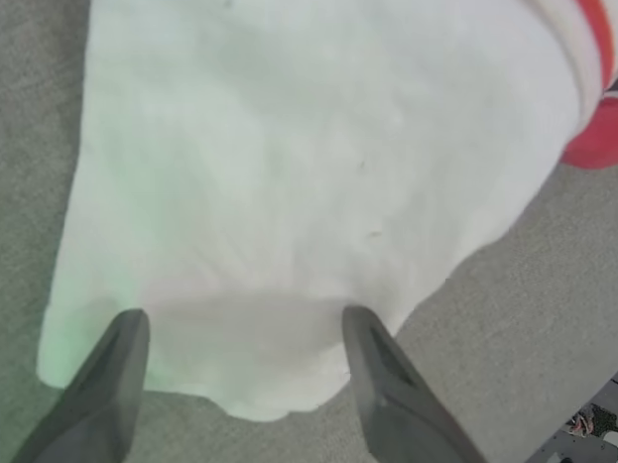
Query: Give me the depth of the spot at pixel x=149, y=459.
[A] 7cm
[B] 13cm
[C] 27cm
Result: [B] 13cm
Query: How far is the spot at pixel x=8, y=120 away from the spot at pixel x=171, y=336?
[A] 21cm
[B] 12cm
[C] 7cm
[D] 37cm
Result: [C] 7cm
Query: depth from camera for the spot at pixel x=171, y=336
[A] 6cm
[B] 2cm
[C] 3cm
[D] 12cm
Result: [D] 12cm
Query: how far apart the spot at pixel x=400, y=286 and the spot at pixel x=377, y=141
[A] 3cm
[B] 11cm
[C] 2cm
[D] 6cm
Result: [A] 3cm
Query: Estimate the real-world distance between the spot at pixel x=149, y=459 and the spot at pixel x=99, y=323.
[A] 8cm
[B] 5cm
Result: [B] 5cm
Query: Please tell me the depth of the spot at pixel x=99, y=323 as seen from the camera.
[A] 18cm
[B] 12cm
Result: [B] 12cm
